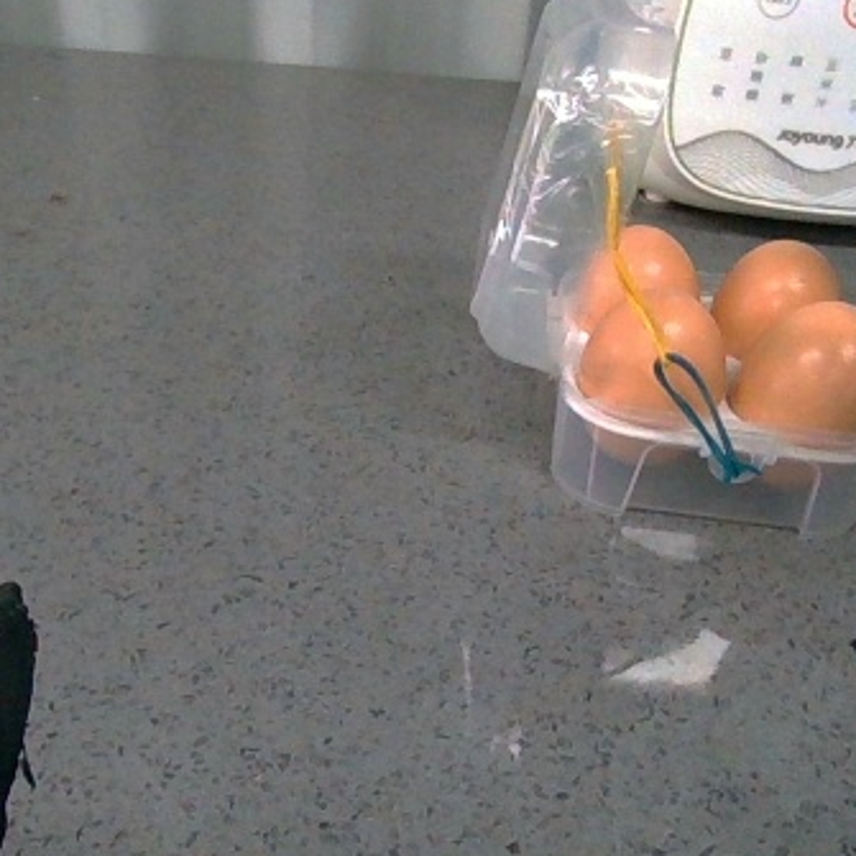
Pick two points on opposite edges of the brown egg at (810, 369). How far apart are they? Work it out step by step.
Actual size ≈ 3.8 cm
Edge pixels: (810, 305), (810, 430)
Size in the image = 430 - 305 = 125 px
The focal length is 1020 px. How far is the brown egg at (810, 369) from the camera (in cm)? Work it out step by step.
Distance = focal length · actual size / size in the image = 1020 · 3.8 / 125 = 31.0 cm
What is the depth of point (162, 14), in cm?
74.8
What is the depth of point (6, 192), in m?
0.521
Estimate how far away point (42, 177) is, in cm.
54.2
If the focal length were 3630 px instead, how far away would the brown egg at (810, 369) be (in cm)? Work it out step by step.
Distance = focal length · actual size / size in the image = 3630 · 3.8 / 125 = 110.4 cm
